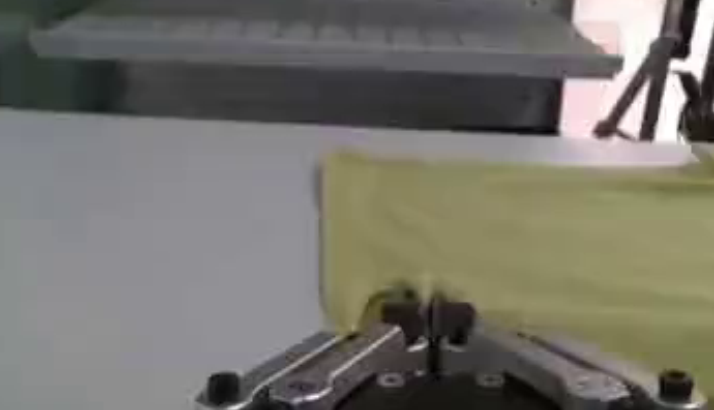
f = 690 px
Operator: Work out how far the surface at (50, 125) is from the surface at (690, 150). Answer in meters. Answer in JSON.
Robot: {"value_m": 0.491}
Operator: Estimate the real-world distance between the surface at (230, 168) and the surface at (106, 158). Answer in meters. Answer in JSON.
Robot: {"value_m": 0.085}
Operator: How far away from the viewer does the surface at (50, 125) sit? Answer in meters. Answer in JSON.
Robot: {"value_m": 0.514}
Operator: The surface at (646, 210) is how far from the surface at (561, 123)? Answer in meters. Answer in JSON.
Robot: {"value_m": 1.084}
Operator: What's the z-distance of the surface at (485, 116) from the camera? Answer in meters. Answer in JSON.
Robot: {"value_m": 1.403}
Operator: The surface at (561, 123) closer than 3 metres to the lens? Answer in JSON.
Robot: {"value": true}
